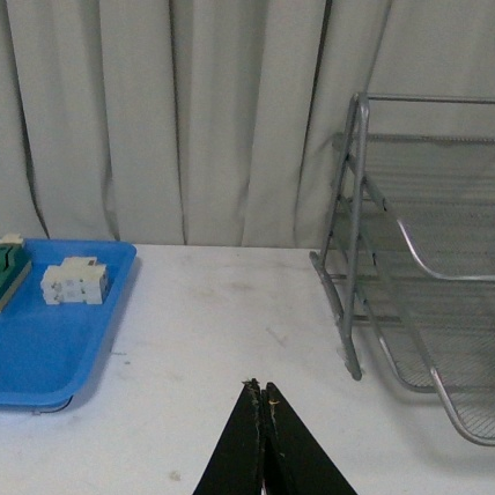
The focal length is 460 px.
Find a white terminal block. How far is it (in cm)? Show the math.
Position in the image: (79, 280)
Opposite edges: (42, 280), (106, 280)
Size in the image = 106 - 42 = 64 px
Actual size ~ 8.3 cm
Depth = focal length * actual size / size in the image = 460 * 8.3 / 64 = 59.7 cm
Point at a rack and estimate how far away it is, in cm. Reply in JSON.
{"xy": [438, 272], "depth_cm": 36.5}
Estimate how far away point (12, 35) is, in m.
0.56
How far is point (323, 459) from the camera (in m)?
0.08
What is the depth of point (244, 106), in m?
0.61
